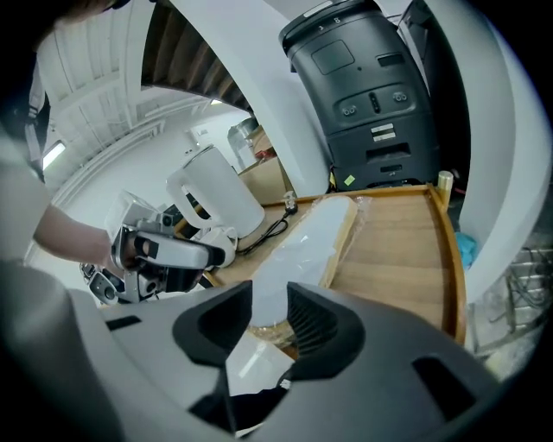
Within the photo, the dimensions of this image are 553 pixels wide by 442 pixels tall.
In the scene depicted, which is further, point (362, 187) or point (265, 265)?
point (362, 187)

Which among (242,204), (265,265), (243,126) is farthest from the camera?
(243,126)

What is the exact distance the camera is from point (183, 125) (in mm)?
2368

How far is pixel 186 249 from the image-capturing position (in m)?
0.110

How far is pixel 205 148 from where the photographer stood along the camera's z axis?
27.5 cm

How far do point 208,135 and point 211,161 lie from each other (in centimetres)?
350.2

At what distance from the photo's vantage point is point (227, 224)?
35.1 cm

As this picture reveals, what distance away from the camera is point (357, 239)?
0.176 m

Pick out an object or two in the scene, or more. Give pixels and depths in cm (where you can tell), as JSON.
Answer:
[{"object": "black machine", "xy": [366, 95]}, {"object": "slippers", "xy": [303, 245], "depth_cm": 18.6}]

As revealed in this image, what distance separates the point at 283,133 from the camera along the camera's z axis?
1.857ft

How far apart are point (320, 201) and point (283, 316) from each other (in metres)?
0.225

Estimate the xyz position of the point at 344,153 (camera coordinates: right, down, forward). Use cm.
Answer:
(36.6, -34.0, 55.9)

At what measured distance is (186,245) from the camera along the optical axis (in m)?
0.111

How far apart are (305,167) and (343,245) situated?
2.030 ft

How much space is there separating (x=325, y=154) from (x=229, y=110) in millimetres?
3742

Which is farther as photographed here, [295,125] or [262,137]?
[262,137]

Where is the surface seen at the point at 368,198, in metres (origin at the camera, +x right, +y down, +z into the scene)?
(0.189, -0.045, 0.218)

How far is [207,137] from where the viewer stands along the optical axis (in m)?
2.776
